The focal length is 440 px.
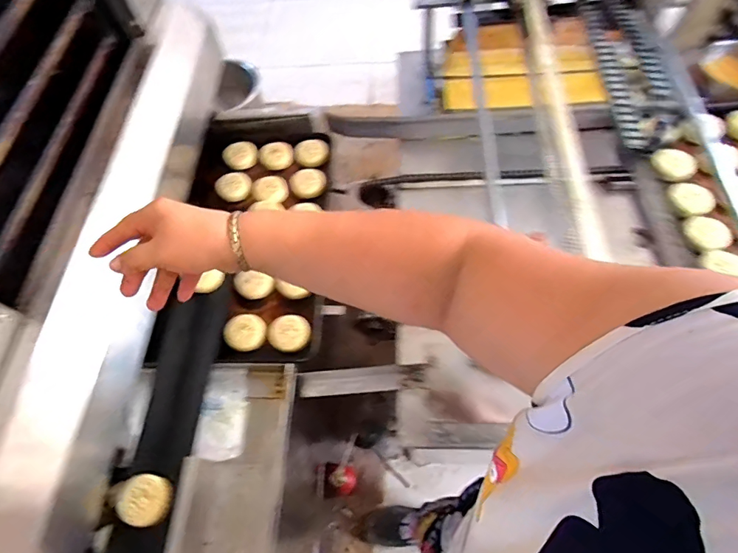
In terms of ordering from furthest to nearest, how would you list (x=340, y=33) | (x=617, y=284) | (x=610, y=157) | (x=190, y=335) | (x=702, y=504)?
(x=340, y=33) → (x=610, y=157) → (x=190, y=335) → (x=617, y=284) → (x=702, y=504)

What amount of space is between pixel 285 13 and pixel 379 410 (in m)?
2.268

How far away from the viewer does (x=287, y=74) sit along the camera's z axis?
237.3cm

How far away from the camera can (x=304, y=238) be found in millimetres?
394

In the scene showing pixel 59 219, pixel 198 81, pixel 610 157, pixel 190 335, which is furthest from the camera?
pixel 610 157

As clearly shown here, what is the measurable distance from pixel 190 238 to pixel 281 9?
101.21 inches

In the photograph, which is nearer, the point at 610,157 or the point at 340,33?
the point at 610,157

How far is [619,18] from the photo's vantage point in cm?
84.9

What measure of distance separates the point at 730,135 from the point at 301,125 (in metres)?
1.011

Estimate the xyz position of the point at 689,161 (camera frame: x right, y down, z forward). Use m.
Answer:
(0.680, -0.243, 0.931)

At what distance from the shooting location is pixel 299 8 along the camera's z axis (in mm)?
2427

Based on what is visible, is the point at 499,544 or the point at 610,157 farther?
the point at 610,157

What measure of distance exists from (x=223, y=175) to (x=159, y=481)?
2.225 feet

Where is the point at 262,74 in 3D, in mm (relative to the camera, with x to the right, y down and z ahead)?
(-587, -1116, 2419)

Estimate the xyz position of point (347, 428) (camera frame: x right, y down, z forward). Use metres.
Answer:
(-0.066, 0.478, 1.384)

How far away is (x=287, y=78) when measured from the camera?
2.385m

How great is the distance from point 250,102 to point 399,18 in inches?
33.94

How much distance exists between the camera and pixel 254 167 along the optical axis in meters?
1.093

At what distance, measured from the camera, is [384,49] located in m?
2.276

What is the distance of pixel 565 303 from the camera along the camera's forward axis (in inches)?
11.04

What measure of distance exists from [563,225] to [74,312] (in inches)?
33.57

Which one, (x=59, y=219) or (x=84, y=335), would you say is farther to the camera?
(x=59, y=219)

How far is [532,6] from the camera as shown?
85.2 cm
